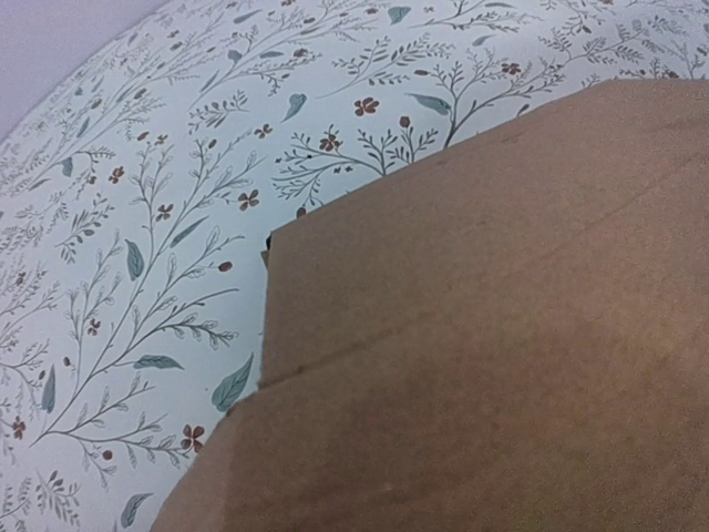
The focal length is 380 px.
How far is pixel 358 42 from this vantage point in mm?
259

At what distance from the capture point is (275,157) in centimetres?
22.1

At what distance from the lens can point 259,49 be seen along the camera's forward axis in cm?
28.2

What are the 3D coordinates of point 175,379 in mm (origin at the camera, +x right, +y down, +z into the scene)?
(-90, 61, 173)

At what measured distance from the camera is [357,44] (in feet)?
0.845

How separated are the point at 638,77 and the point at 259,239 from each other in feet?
0.937

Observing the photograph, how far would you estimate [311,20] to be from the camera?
289mm

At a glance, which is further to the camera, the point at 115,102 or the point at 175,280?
the point at 115,102

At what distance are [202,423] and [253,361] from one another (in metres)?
0.041

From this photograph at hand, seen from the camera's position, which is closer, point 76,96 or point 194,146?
point 194,146

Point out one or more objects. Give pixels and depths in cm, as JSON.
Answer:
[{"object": "floral cloth", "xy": [133, 222], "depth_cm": 22.6}]

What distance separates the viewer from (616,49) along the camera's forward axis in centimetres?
21.3

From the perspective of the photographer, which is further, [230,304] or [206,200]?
[206,200]

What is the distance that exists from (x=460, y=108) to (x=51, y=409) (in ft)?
1.064

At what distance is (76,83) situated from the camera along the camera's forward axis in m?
0.368

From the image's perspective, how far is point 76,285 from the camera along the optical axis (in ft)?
0.706

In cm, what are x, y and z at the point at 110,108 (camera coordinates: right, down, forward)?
(-24.3, -15.3, 30.6)

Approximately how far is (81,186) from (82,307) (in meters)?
0.120
